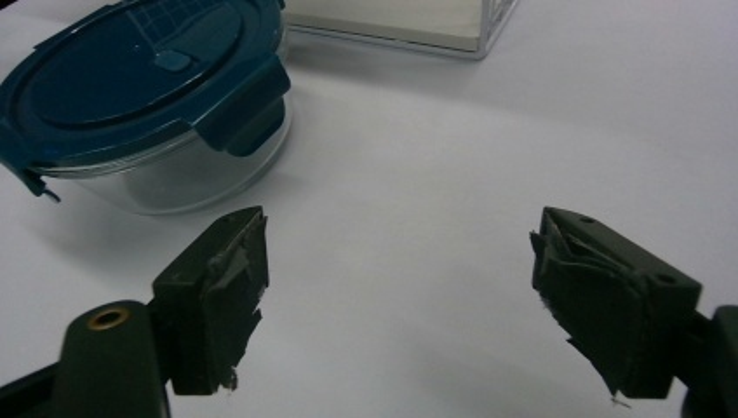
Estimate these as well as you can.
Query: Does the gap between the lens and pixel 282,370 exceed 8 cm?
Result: yep
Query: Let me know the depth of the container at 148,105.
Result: approximately 16.1 cm
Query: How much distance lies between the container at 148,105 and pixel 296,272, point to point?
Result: approximately 9.8 cm
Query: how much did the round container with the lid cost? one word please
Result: unknown
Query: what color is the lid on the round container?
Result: dark teal blue
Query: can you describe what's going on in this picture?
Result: a robot gripper with two dark, worn-looking fingers is open over a white surface. a round clear container with a blue lid sits at the upper left, and part of a clear box-like holder with something pale inside shows at the top. nothing is between the gripper's fingers.
